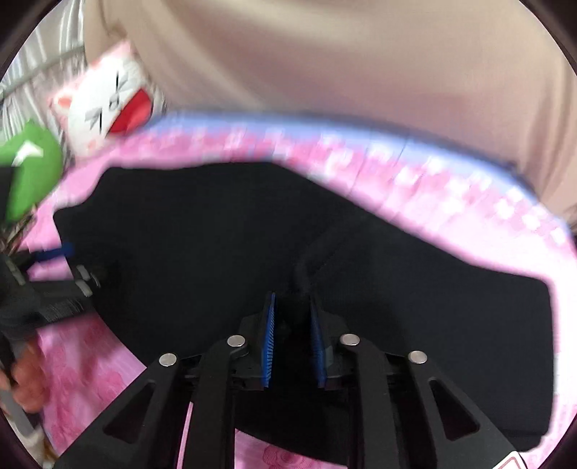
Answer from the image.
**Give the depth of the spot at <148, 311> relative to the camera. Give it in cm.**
About 14.1 centimeters.

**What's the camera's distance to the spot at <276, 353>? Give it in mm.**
About 124 millimeters.

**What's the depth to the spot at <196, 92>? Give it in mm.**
About 435 millimeters.

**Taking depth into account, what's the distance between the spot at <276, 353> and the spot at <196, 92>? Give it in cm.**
About 59.3 centimeters.

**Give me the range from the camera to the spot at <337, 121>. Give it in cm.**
About 38.6 centimeters.

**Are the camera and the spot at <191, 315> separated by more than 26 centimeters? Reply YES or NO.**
NO.

